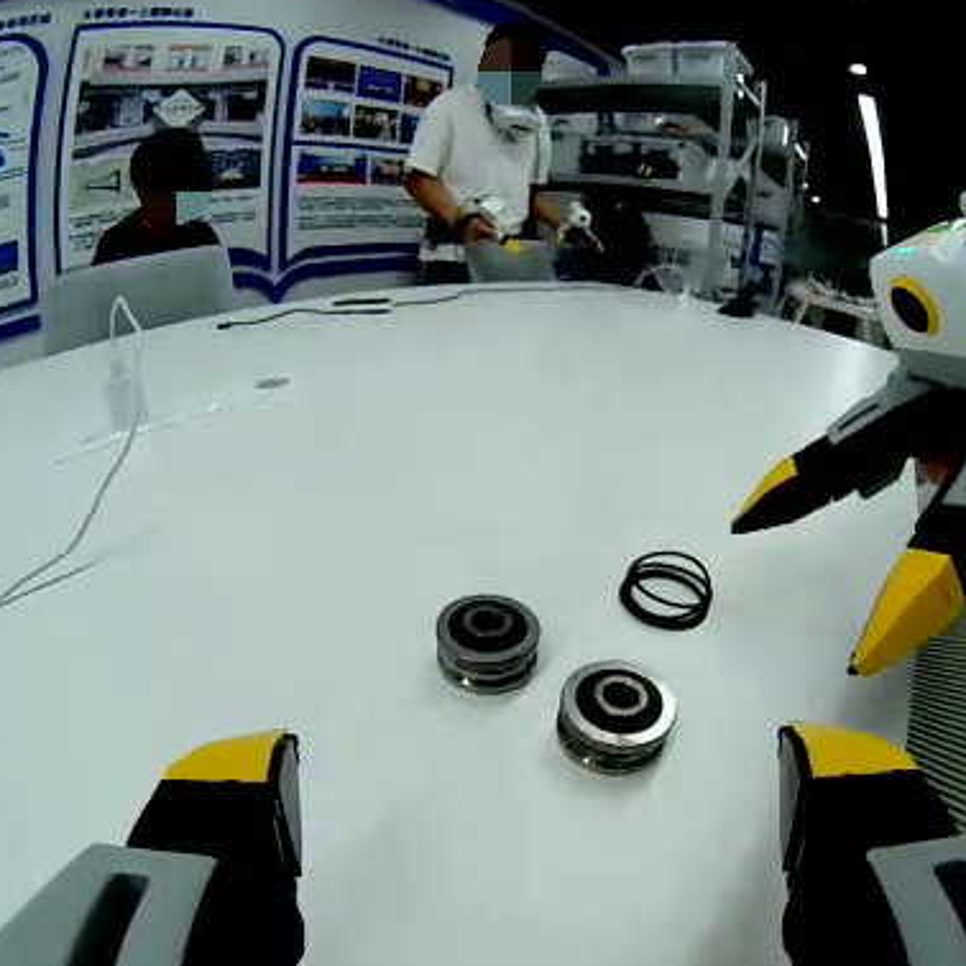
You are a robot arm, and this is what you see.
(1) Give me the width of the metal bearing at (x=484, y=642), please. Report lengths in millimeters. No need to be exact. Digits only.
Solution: 39
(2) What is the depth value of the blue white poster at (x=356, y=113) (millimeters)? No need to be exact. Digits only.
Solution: 2002
